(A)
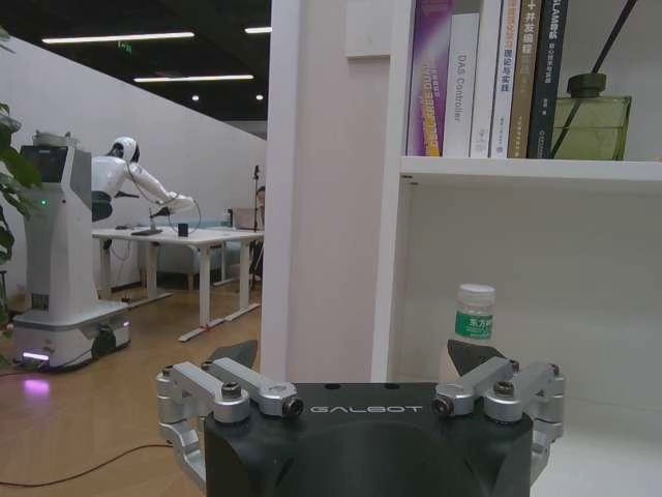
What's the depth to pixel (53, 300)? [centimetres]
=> roughly 231cm
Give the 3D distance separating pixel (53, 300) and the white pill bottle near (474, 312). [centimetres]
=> roughly 256cm
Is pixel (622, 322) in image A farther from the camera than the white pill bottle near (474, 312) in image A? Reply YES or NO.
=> YES
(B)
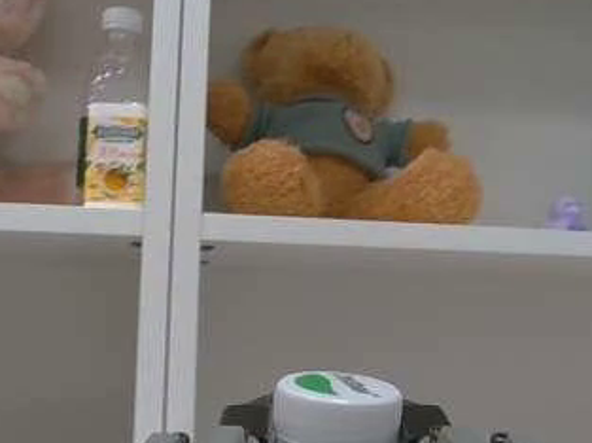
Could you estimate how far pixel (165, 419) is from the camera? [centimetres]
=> roughly 48cm
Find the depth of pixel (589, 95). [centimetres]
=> roughly 81cm
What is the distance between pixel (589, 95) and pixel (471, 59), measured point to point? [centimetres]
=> roughly 14cm
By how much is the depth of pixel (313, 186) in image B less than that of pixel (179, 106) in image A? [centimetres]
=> 448cm
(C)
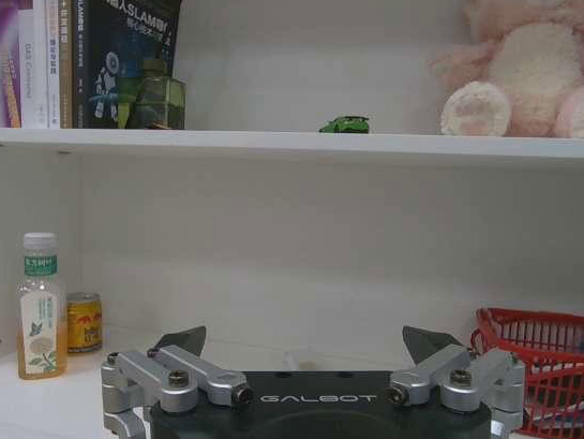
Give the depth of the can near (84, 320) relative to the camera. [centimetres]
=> roughly 65cm
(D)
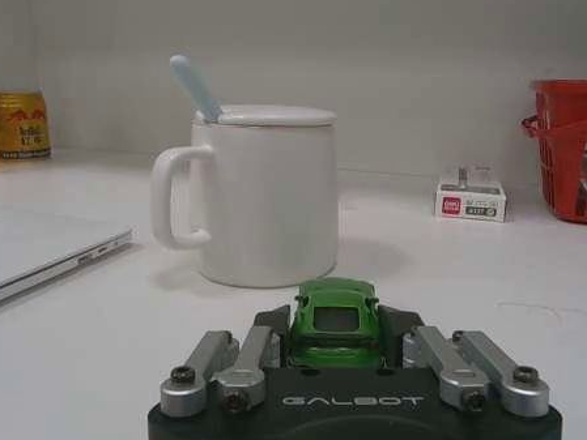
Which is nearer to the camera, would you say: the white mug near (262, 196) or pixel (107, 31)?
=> the white mug near (262, 196)
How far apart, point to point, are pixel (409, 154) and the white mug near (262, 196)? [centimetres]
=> roughly 38cm
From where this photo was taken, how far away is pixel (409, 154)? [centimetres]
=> roughly 61cm
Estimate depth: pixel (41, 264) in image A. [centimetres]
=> roughly 229cm
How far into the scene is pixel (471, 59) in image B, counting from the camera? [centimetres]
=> roughly 80cm
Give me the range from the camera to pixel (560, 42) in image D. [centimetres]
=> roughly 52cm
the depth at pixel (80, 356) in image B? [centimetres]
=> roughly 70cm
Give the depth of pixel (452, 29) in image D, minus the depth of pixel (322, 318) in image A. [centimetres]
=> -20cm
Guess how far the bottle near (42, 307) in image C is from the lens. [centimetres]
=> roughly 57cm
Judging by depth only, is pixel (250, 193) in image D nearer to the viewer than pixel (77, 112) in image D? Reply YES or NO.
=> YES
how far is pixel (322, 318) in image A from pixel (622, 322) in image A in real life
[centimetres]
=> roughly 48cm
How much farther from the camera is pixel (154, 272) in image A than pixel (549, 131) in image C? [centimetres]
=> 344cm
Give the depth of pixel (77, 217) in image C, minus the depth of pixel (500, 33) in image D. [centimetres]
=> 25cm
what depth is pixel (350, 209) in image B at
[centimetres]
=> roughly 61cm
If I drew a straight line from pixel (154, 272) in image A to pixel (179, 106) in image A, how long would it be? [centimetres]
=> roughly 229cm
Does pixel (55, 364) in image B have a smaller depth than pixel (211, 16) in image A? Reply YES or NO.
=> YES
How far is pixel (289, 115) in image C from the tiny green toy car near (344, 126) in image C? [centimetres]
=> roughly 25cm
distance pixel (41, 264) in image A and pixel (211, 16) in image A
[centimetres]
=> roughly 481cm
